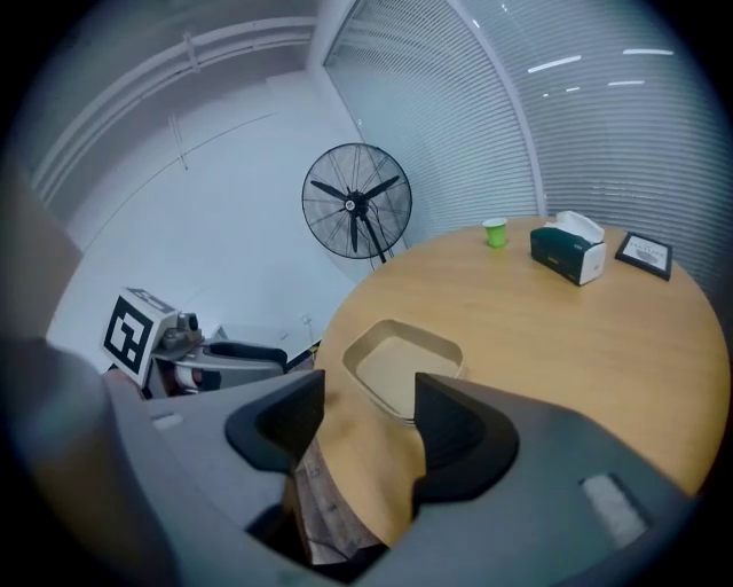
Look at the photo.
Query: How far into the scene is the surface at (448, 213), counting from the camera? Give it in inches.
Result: 39.4 inches
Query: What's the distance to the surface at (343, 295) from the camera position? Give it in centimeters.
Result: 165.3 centimeters
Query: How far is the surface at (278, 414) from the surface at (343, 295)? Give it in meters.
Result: 1.615 meters
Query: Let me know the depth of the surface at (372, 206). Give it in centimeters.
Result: 117.1 centimeters
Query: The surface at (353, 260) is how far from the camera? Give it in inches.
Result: 63.4 inches
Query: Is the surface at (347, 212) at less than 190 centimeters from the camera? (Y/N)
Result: Y
